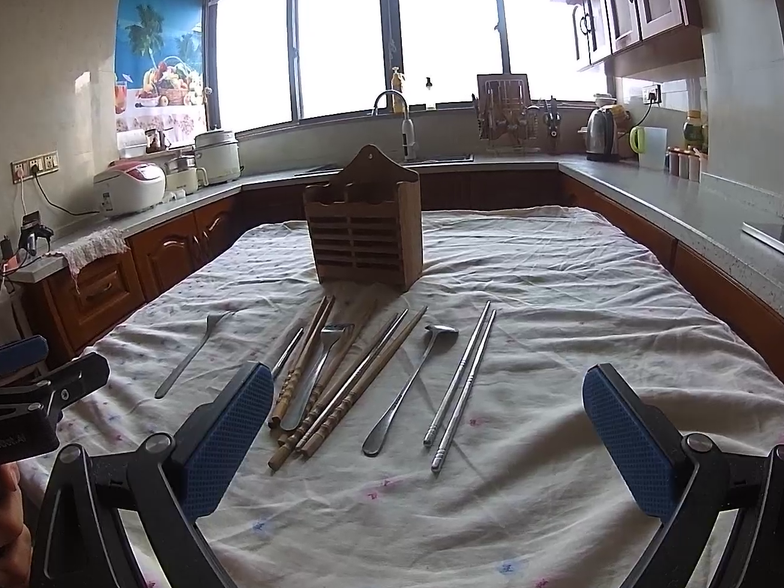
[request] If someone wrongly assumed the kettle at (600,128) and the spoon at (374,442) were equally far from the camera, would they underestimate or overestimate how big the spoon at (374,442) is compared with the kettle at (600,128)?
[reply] Overestimate.
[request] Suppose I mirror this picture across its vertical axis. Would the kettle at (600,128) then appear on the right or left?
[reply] Left.
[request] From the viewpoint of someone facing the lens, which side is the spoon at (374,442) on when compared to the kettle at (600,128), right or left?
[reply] Right.
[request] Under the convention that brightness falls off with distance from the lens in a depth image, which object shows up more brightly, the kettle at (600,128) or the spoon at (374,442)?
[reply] The spoon.
